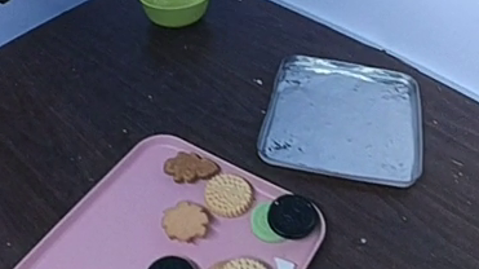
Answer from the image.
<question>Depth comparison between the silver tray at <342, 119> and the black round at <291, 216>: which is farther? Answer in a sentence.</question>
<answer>Between the silver tray at <342, 119> and the black round at <291, 216>, the greater distance from the camera belongs to the silver tray.</answer>
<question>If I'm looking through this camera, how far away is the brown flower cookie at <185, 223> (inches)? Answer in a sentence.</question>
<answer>The brown flower cookie at <185, 223> sits 15.5in from the camera.</answer>
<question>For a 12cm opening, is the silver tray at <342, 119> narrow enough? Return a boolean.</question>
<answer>False</answer>
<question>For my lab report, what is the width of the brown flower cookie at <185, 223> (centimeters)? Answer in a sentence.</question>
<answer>For the brown flower cookie at <185, 223>, the width is 4.2cm.</answer>
